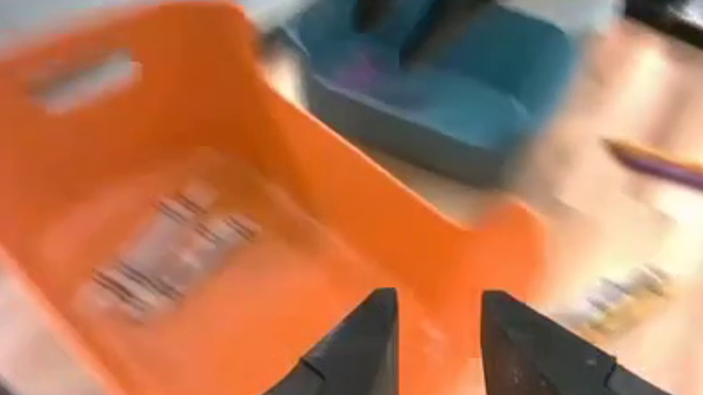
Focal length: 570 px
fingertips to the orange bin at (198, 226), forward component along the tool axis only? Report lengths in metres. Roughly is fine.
That'd be 0.25 metres.
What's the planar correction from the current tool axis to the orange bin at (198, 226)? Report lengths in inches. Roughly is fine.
Shift 5 inches to the left and 3 inches down.
